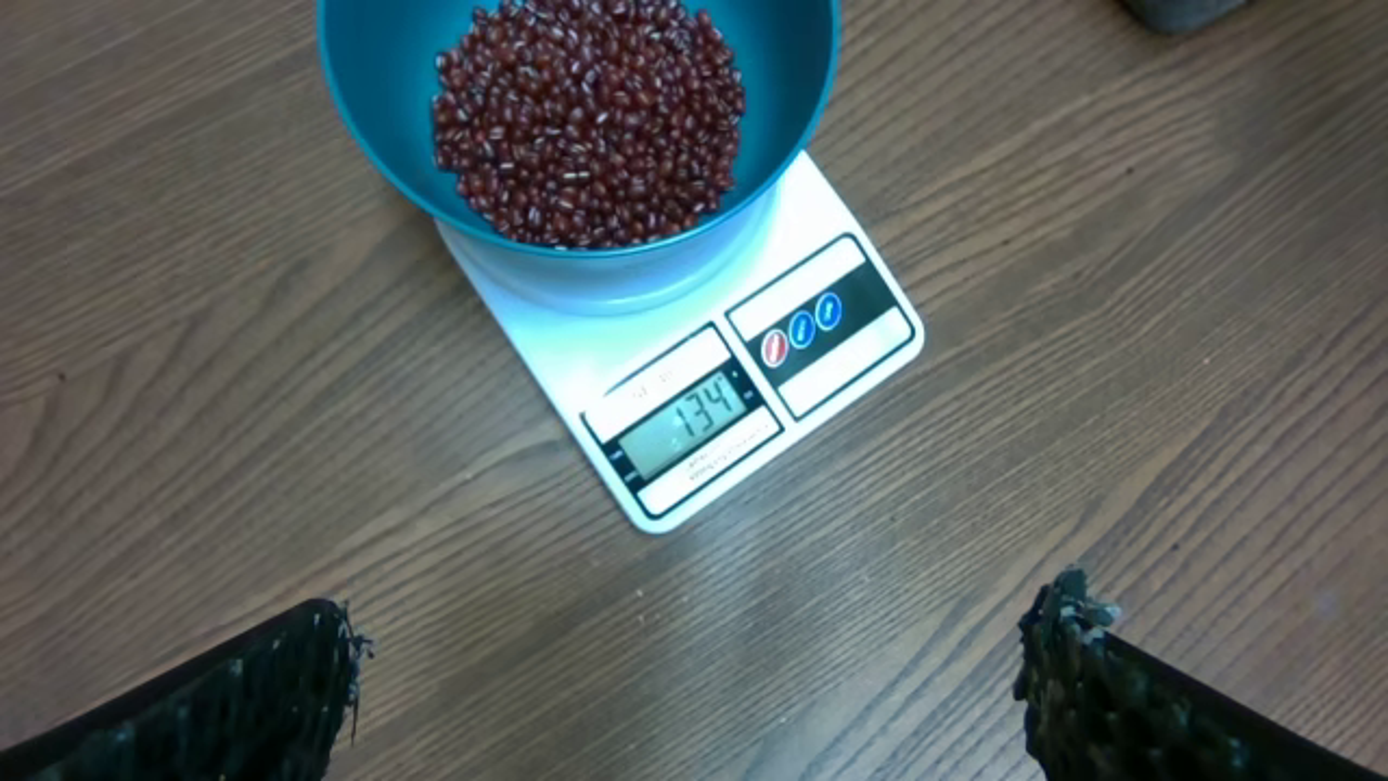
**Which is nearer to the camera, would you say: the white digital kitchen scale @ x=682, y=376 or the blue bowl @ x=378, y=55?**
the blue bowl

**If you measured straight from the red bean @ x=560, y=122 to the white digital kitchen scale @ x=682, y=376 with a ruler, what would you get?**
108 mm

